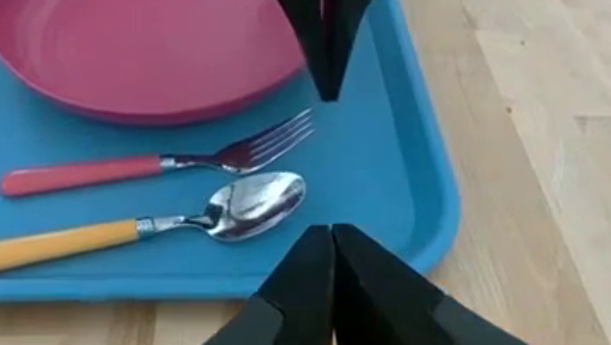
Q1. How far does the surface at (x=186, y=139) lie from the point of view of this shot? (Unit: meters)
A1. 0.353

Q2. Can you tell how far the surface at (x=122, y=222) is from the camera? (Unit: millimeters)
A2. 301

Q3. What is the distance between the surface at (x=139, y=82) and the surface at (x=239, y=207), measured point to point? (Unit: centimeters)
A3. 13.2

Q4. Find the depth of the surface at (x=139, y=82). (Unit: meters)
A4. 0.375

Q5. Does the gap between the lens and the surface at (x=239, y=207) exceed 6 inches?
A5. Yes

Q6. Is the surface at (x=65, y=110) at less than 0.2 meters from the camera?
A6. No

